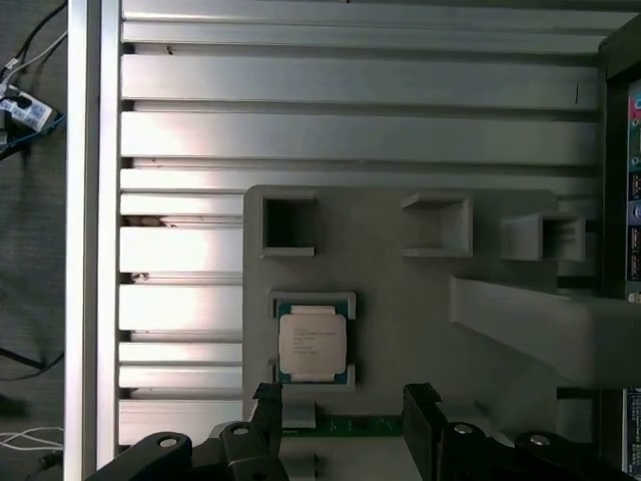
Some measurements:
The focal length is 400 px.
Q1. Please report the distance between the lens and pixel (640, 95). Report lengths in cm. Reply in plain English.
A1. The distance between the lens and pixel (640, 95) is 25.4 cm.

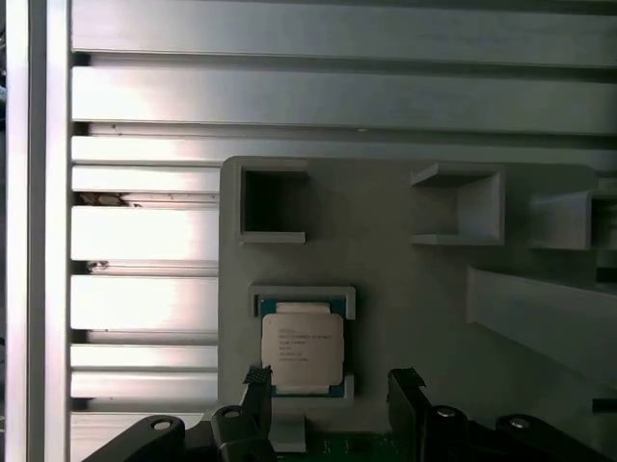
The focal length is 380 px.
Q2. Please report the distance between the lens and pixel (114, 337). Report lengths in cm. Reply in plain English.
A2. The distance between the lens and pixel (114, 337) is 22.1 cm.

